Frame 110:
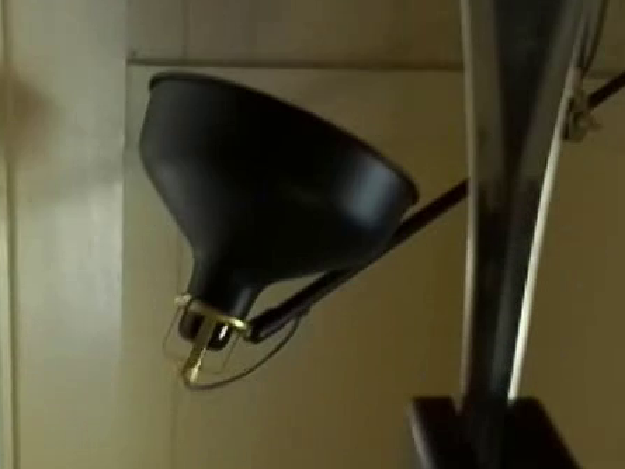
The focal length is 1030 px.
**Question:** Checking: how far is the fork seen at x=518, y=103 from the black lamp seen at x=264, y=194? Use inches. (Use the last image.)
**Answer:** About 21.0 inches.

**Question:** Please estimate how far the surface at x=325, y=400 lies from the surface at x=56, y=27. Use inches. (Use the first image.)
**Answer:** Around 22.3 inches, point to point.

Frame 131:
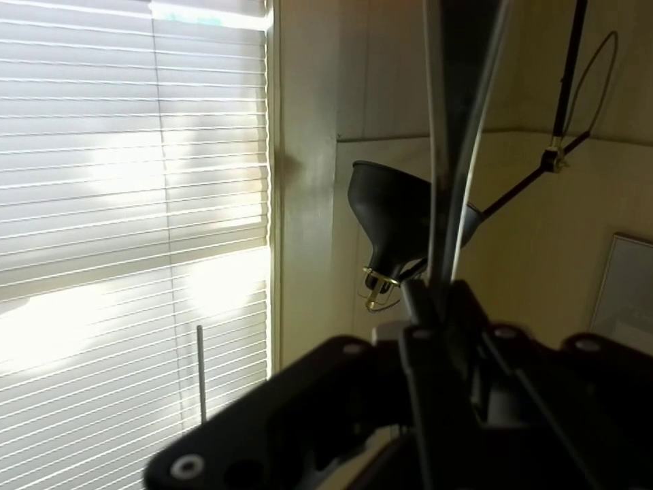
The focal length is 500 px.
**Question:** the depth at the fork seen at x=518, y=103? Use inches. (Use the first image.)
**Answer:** Close to 5.2 inches.

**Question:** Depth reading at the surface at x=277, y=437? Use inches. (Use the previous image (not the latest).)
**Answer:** It's 46.4 inches away.

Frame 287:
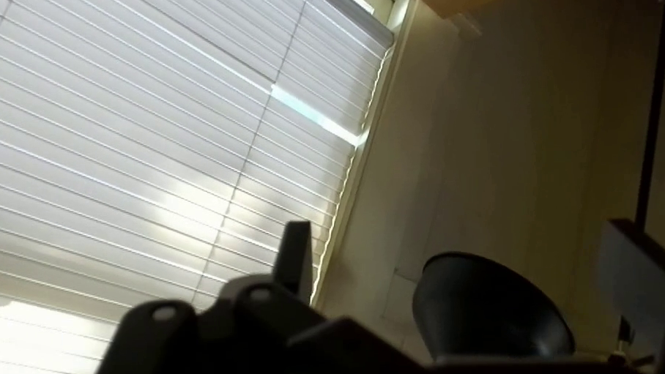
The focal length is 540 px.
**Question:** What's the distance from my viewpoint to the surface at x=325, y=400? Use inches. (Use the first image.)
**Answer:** Around 48.4 inches.

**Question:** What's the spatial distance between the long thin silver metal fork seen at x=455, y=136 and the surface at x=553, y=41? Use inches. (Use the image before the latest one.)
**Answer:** I'd say 46.7 inches.

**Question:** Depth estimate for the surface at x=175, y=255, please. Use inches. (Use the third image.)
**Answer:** That's 27.3 inches.

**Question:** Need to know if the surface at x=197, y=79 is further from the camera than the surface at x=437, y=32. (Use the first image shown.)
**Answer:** no

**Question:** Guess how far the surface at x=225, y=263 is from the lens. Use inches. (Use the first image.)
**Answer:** The depth is 27.3 inches.

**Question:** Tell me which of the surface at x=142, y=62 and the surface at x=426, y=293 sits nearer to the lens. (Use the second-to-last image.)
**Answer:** The surface at x=426, y=293 is closer to the camera.

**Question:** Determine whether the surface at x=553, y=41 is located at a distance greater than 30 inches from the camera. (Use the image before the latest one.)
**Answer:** yes

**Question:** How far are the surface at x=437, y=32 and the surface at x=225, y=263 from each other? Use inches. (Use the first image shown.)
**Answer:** 25.0 inches or so.

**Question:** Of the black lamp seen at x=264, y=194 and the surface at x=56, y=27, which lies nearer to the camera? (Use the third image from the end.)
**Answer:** The black lamp seen at x=264, y=194 is nearer.

